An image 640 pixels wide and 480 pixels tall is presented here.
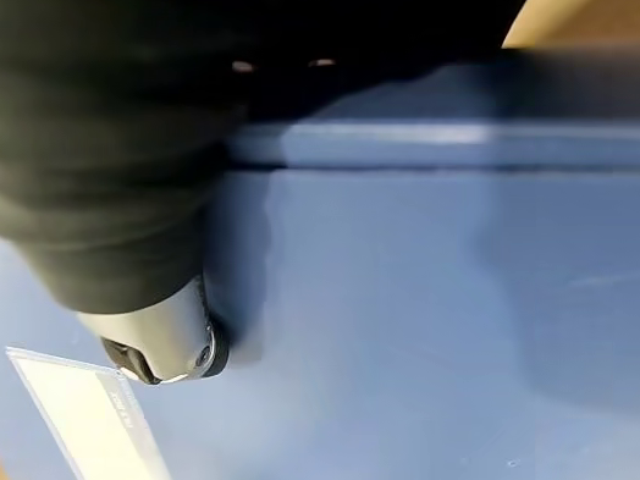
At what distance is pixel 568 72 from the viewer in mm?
81

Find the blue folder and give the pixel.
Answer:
[423, 318]

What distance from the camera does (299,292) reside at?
0.319 feet

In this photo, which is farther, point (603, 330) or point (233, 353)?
point (233, 353)

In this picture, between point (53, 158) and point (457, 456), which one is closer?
point (53, 158)

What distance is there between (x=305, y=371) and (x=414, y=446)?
0.039 meters

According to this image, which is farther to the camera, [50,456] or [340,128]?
[50,456]

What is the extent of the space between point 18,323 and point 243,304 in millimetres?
101

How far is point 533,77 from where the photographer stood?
0.082 m

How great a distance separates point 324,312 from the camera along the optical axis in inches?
3.89

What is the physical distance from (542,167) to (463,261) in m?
0.023

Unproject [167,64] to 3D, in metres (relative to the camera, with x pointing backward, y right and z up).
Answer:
(-0.067, -0.026, 0.030)

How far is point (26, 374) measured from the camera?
151mm

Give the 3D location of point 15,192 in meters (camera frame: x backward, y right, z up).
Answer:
(-0.069, -0.057, 0.009)

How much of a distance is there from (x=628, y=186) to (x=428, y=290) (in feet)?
0.127

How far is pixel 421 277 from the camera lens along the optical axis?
3.49 inches

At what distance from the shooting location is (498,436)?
10.3 centimetres

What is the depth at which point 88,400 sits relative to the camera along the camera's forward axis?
0.146 meters
